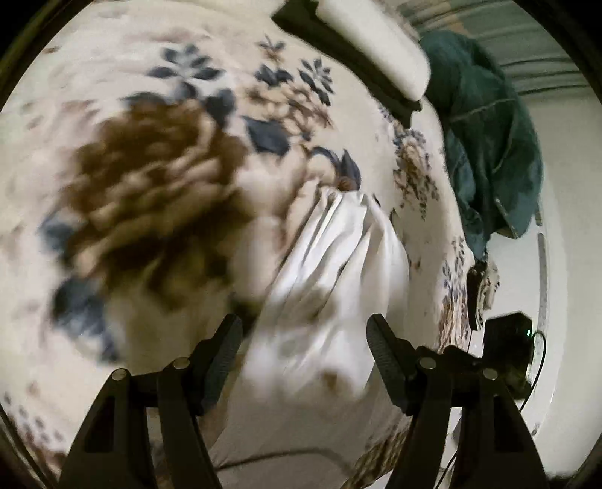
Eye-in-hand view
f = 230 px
Is point (143, 269) nearer the camera than the teal garment located at (485, 132), or is it the reverse?

Point (143, 269)

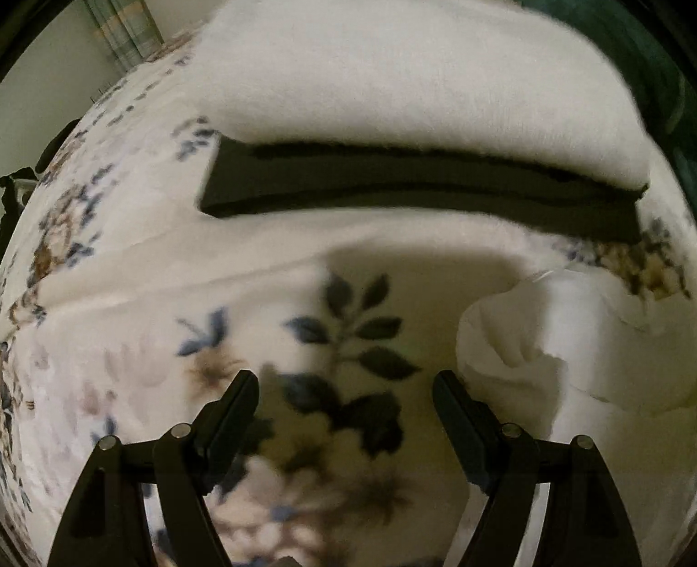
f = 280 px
Is point (558, 219) nearer the camera than point (415, 418), or is it the reverse?

Point (415, 418)

